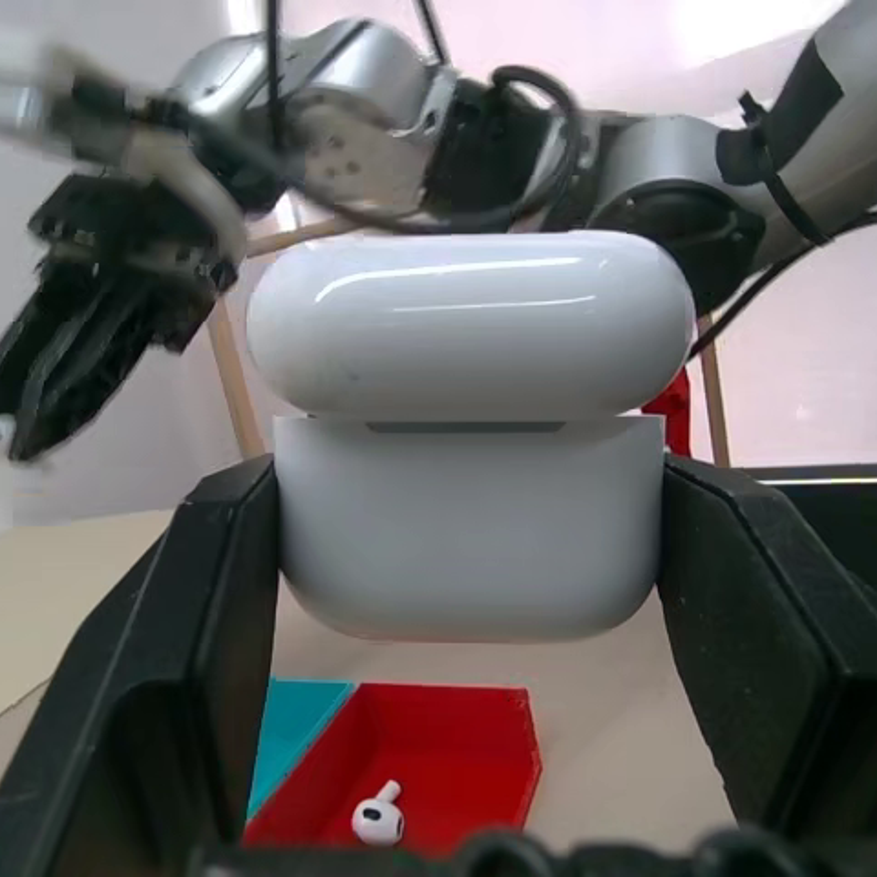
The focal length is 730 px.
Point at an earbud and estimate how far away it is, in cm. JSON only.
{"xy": [379, 821], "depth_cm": 25.8}
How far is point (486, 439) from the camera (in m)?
0.087
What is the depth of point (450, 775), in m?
0.282
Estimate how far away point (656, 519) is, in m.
0.090
